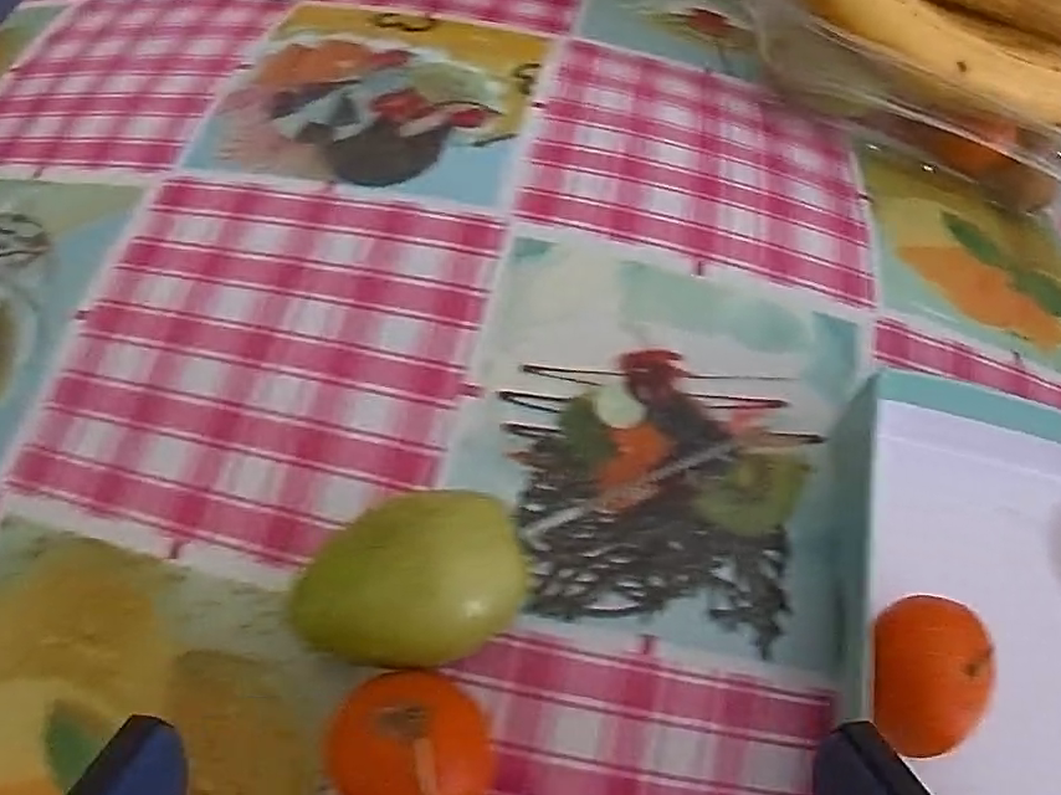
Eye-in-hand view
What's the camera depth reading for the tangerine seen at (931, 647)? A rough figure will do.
0.15 m
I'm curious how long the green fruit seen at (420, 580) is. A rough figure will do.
0.05 m
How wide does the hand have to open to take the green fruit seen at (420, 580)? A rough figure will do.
0.04 m
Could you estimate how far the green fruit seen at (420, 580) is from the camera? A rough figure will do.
0.15 m
